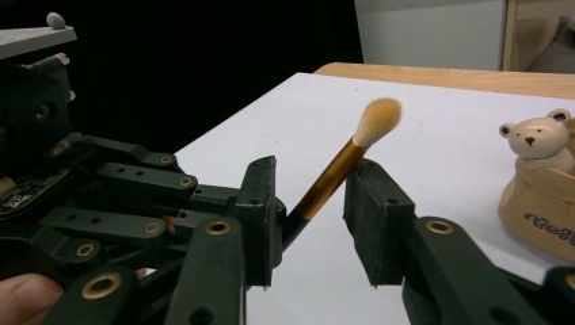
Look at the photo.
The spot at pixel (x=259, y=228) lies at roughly 7.4cm from the camera.
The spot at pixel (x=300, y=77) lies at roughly 64.8cm from the camera.
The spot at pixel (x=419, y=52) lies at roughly 149.9cm from the camera.
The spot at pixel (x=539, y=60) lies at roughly 145.7cm from the camera.
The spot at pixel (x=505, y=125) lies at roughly 19.3cm from the camera.
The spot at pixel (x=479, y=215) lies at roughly 25.3cm from the camera.
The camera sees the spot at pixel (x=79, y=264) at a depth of 9.6cm.
